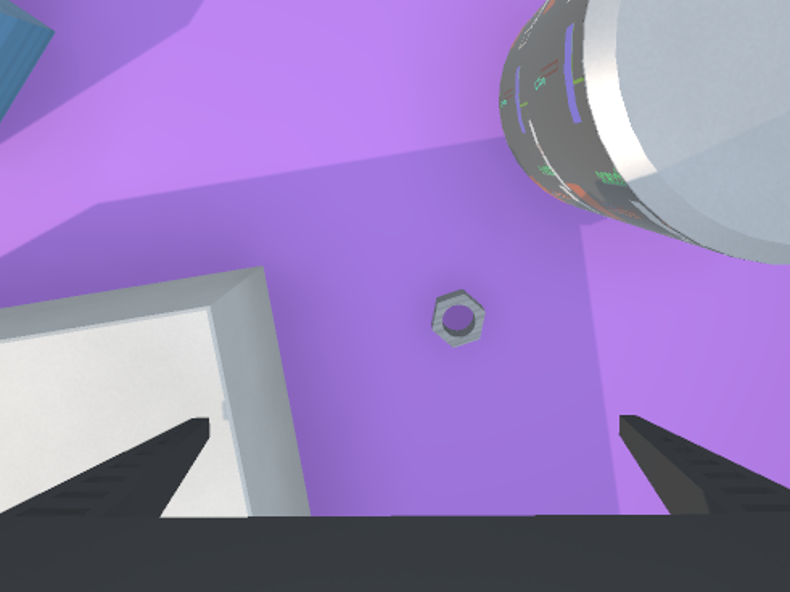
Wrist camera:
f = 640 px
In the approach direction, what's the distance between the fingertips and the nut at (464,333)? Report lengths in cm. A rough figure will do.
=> Looks like 6 cm.
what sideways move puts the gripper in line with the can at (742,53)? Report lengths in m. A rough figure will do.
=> For the can at (742,53): 0.05 m to the right.
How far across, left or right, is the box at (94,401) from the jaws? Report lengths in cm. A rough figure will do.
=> Probably 8 cm to the left.
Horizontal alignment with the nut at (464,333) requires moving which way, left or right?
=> I'd say right.
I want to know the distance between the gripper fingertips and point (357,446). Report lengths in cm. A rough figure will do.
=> The fingertips are 7 cm from point (357,446).
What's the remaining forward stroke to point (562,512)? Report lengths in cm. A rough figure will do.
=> Around 6 cm to go.
